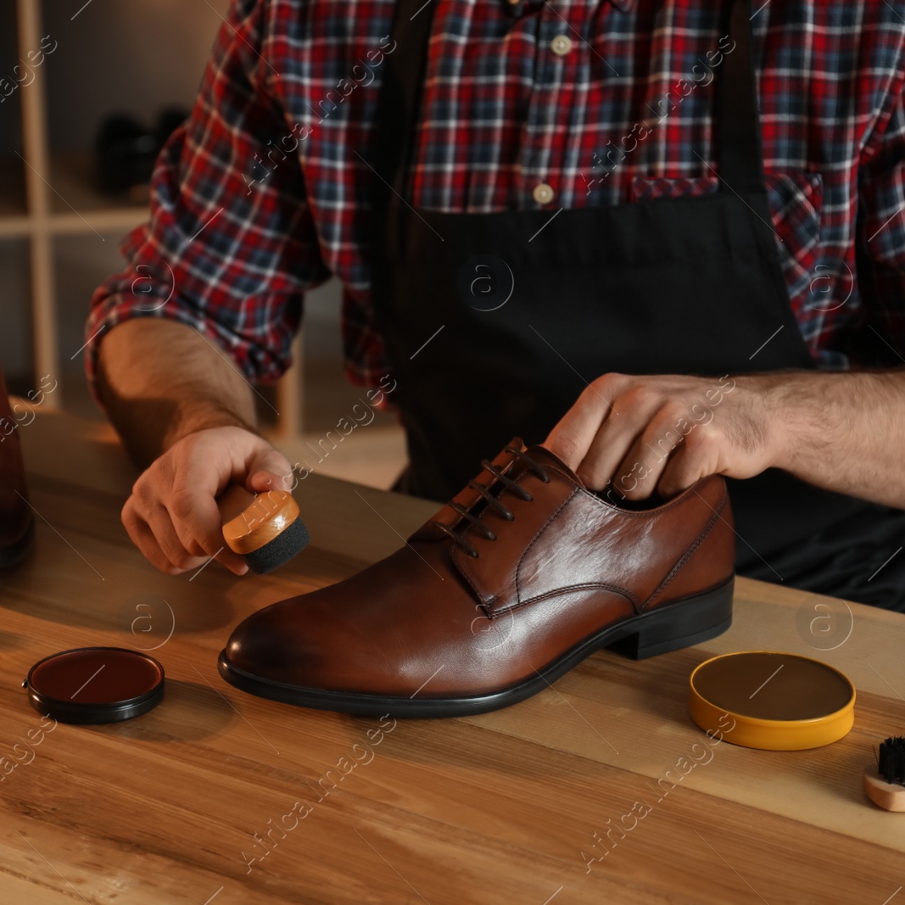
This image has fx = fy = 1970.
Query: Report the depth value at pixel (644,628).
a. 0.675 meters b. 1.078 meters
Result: b.
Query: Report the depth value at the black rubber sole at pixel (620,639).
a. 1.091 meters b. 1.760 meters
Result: a.
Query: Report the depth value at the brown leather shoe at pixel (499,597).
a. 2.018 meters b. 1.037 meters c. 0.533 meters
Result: b.
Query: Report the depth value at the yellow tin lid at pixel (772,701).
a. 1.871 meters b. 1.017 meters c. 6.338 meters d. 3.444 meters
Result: b.
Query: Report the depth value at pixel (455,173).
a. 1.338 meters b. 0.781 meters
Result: a.
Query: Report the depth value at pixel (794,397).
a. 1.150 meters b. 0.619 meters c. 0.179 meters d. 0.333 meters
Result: a.
